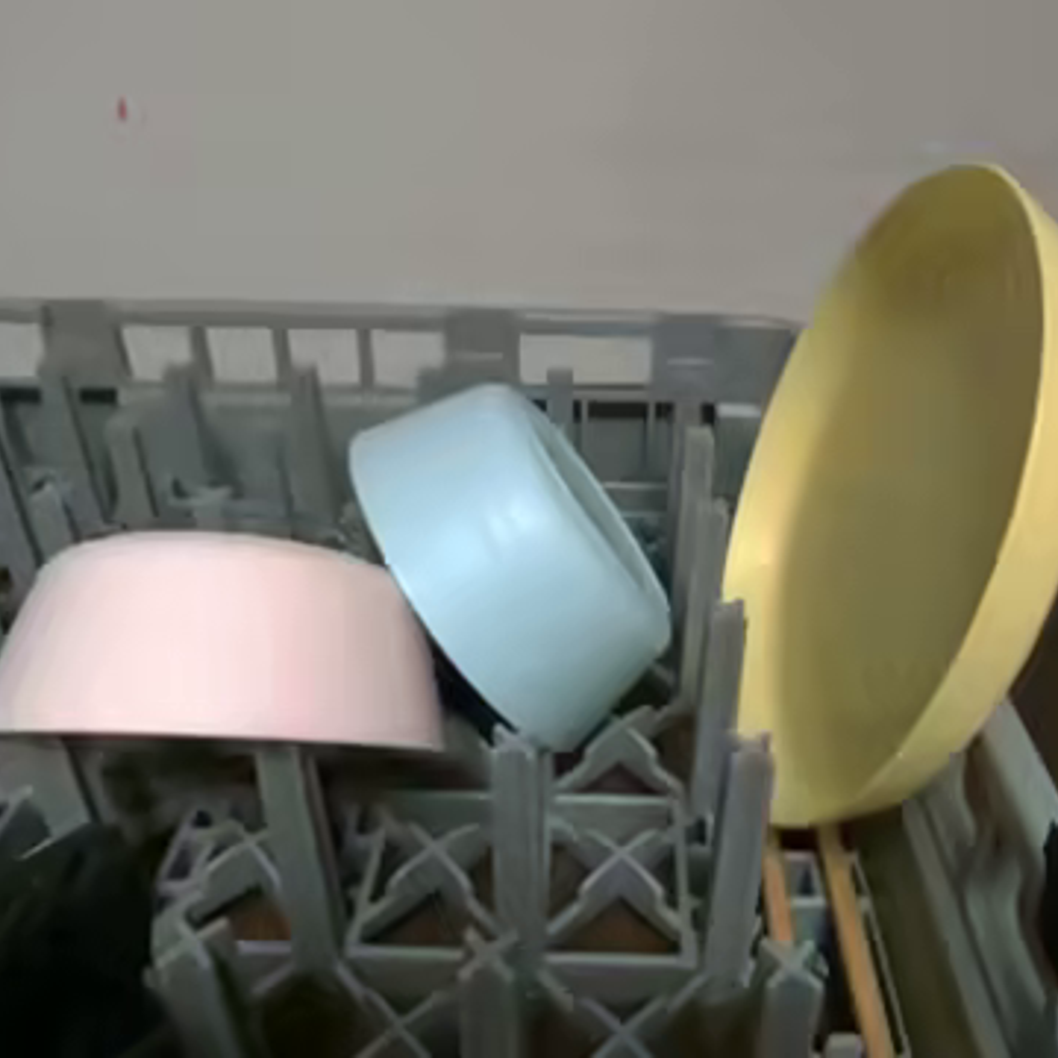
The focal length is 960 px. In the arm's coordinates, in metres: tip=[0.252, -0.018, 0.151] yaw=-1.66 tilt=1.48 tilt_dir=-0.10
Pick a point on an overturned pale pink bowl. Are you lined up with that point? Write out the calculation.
Overturned pale pink bowl: pixel (210, 639)
Where the gripper would land, going straight down: below the picture
Error right in the picture: about -0.079 m
Error up in the picture: about 0.103 m
Picture right, in the arm's axes = (cos(yaw), sin(yaw)) = (cos(-1.66), sin(-1.66)) = (-0.089, -0.996)
Picture up, in the arm's axes = (-sin(yaw), cos(yaw)) = (0.996, -0.089)
Move = error right * picture right + error up * picture up = -0.079 * (-0.089, -0.996) + 0.103 * (0.996, -0.089) = (0.110, 0.070) m
Target = tip + move = (0.252, -0.018) + (0.110, 0.070) = (0.362, 0.052) m
Distance to move = sqrt(0.110^2 + 0.070^2) = 0.130 m
Lined up (within 0.02 m)? 0.130 >= 0.02, so no
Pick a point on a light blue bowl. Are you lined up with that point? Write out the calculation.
Light blue bowl: pixel (515, 559)
Where the gripper would land, going straight down: below the picture
Error right in the picture: about -0.014 m
Error up in the picture: about 0.143 m
Picture right, in the arm's axes = (cos(yaw), sin(yaw)) = (cos(-1.66), sin(-1.66)) = (-0.089, -0.996)
Picture up, in the arm's axes = (-sin(yaw), cos(yaw)) = (0.996, -0.089)
Move = error right * picture right + error up * picture up = -0.014 * (-0.089, -0.996) + 0.143 * (0.996, -0.089) = (0.144, 0.001) m
Target = tip + move = (0.252, -0.018) + (0.144, 0.001) = (0.396, -0.017) m
Distance to move = sqrt(0.144^2 + 0.001^2) = 0.144 m
Lined up (within 0.02 m)? 0.144 >= 0.02, so no
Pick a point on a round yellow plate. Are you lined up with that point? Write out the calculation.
Round yellow plate: pixel (927, 504)
Where the gripper would land, going straight down: below the picture
Error right in the picture: about 0.101 m
Error up in the picture: about 0.171 m
Picture right, in the arm's axes = (cos(yaw), sin(yaw)) = (cos(-1.66), sin(-1.66)) = (-0.089, -0.996)
Picture up, in the arm's axes = (-sin(yaw), cos(yaw)) = (0.996, -0.089)
Move = error right * picture right + error up * picture up = 0.101 * (-0.089, -0.996) + 0.171 * (0.996, -0.089) = (0.161, -0.116) m
Target = tip + move = (0.252, -0.018) + (0.161, -0.116) = (0.413, -0.134) m
Distance to move = sqrt(0.161^2 + (-0.116)^2) = 0.198 m
Lined up (within 0.02 m)? 0.198 >= 0.02, so no
